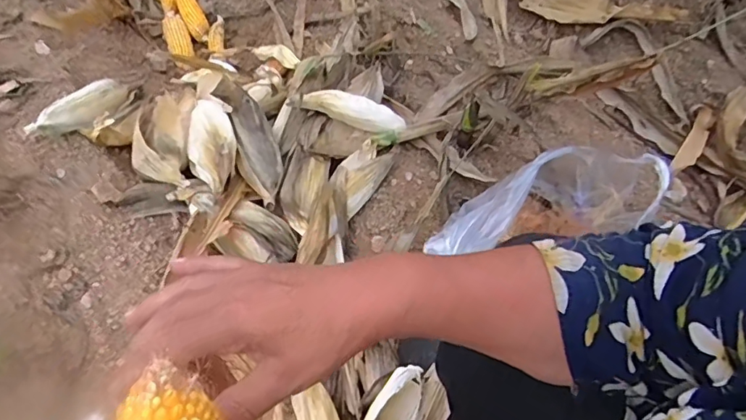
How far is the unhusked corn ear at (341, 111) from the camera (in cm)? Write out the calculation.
Edge pixels: (303, 95), (403, 129)
True span: about 20.5 cm
Span in pixels = sqrt((403 - 303)^2 + (129 - 95)^2) = 106 px
Focal length: about 510 px
Distance = focal length * true span / span in pixels = 510 * 20.5 / 106 = 98.6 cm
